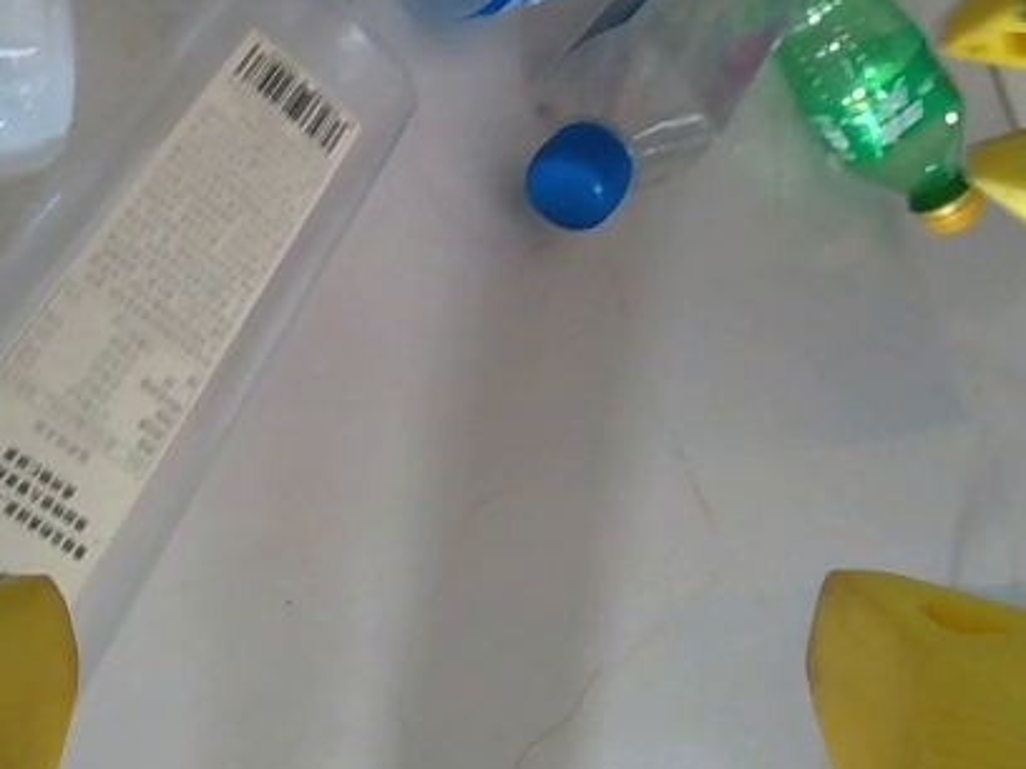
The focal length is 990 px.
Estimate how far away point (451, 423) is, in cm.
29.0
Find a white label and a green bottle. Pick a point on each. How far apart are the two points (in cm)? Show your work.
White label: pixel (28, 478), depth: about 15.9 cm
Green bottle: pixel (861, 69), depth: about 43.5 cm
Offset across the image: about 28.4 cm
Depth offset = 43.5 - 15.9 = 27.6 cm
Straight-line distance = sqrt(offset across the image^2 + depth offset^2) = sqrt(28.4^2 + 27.6^2) = 39.6 cm
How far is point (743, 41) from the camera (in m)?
0.371
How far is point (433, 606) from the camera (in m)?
0.268
